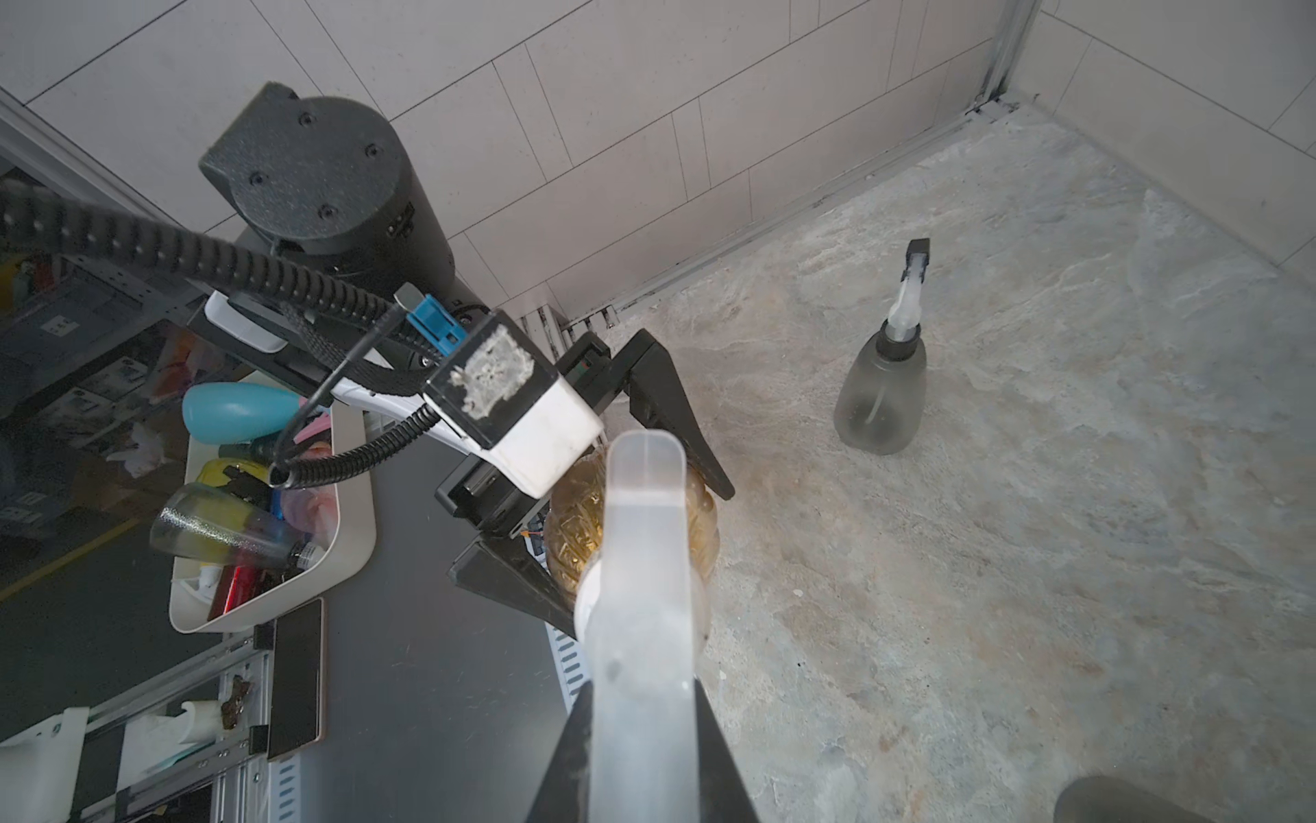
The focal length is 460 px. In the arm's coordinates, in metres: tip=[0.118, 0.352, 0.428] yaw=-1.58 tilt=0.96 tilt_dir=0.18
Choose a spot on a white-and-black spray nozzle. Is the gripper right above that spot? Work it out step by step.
White-and-black spray nozzle: pixel (902, 321)
Where the gripper would land: (640, 700)
Offset right in the picture ≈ 0.157 m
Offset up in the picture ≈ 0.251 m
Picture right, in the arm's axes = (cos(yaw), sin(yaw)) = (cos(-1.58), sin(-1.58)) = (-0.009, -1.000)
Picture up, in the arm's axes = (-sin(yaw), cos(yaw)) = (1.000, -0.009)
Move = offset right × picture right + offset up × picture up = 0.157 × (-0.009, -1.000) + 0.251 × (1.000, -0.009) = (0.250, -0.159) m
Goal = tip + move = (0.118, 0.352) + (0.250, -0.159) = (0.368, 0.193) m
Length of the move = √(0.250² + (-0.159)²) = 0.296 m
Lined up (within 0.02 m)? 0.296 ≥ 0.02, so no
